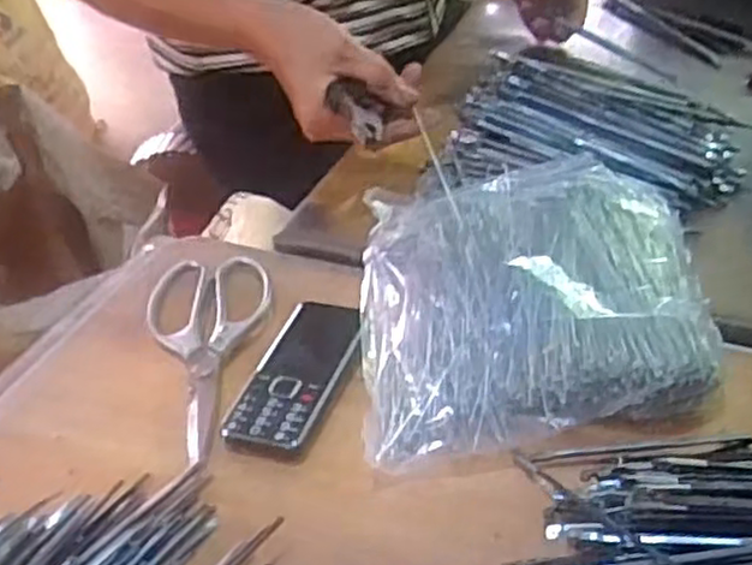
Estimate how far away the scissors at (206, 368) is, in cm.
55.2
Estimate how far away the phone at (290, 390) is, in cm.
52.8
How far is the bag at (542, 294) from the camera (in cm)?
54.5
